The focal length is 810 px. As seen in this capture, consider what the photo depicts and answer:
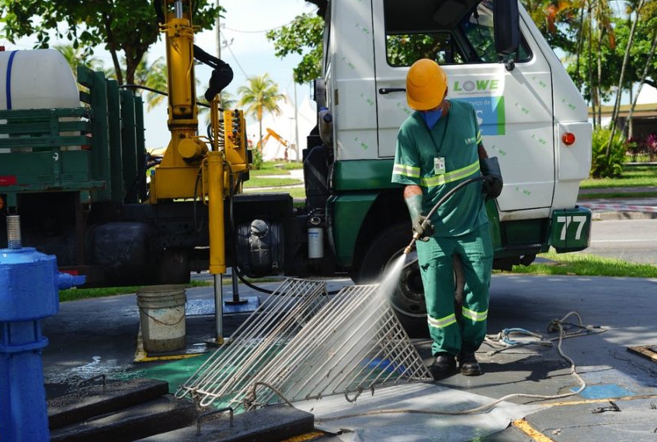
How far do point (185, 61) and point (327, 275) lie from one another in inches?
81.1

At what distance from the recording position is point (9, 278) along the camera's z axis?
2895 mm

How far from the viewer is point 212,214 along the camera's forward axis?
613 centimetres

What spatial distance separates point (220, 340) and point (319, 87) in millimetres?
2340

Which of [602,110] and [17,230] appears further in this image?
[602,110]

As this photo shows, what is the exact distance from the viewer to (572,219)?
618 centimetres

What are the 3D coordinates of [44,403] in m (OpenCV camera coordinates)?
(-1.08, 0.70, 3.09)

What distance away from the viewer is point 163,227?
641cm

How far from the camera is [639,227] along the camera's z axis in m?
14.9

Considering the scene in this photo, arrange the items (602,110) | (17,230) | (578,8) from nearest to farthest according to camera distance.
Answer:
1. (17,230)
2. (578,8)
3. (602,110)

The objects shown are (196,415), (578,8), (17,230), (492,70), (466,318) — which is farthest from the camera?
(578,8)

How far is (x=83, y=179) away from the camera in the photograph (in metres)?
5.78

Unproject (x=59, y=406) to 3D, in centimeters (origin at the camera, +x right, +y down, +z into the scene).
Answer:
(-141, 97, 424)

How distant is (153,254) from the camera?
20.7 feet

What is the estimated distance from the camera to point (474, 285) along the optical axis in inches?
204

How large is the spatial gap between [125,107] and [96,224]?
1466mm

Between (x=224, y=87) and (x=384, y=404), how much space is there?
3.45 meters

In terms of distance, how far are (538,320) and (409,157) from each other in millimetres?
2365

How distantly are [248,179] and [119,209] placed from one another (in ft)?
6.21

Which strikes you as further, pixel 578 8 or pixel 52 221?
pixel 578 8

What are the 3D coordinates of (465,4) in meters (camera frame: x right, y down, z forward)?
(1.10, -1.74, 6.55)

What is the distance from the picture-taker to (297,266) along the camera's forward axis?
21.6ft
